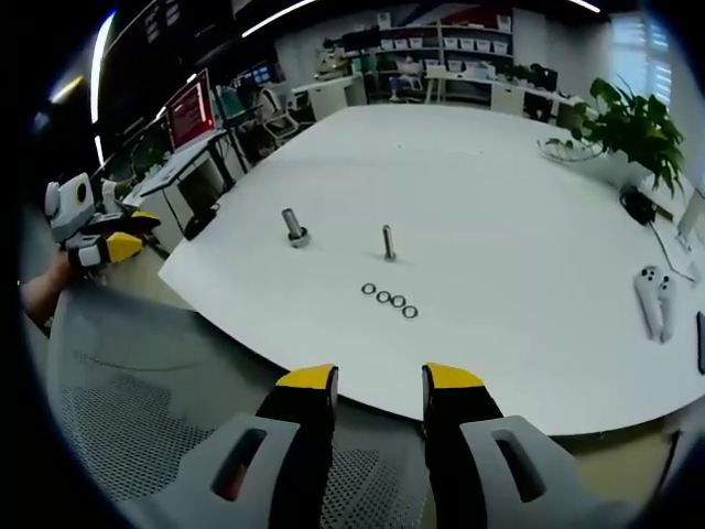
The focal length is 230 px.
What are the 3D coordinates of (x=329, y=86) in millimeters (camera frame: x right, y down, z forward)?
(-579, -2543, 2613)

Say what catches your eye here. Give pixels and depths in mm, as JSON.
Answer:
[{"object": "thicker bolt-like post", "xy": [293, 227], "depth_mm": 358}, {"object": "white tabletop", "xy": [518, 209], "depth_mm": 358}, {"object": "thin threaded stud", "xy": [388, 241], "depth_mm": 302}]

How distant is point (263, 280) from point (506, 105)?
291.4 centimetres

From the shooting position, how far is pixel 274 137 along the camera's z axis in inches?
83.08

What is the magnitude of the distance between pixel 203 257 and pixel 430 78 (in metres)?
2.907

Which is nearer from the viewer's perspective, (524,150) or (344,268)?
(344,268)

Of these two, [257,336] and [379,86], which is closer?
[257,336]

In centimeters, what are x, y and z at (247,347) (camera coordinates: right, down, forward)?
(-17.3, 11.9, 28.1)

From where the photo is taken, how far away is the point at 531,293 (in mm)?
254

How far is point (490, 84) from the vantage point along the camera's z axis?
178.2 cm

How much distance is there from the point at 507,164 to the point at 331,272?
1.599ft

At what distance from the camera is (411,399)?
20.6cm

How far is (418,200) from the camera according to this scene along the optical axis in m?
0.409

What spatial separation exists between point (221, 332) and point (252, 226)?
238 millimetres

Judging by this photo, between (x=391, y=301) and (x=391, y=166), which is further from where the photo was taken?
(x=391, y=166)

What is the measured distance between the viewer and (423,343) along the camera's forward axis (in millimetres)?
244

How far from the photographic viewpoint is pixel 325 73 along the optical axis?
10.417ft

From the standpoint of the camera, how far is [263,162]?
27.64 inches
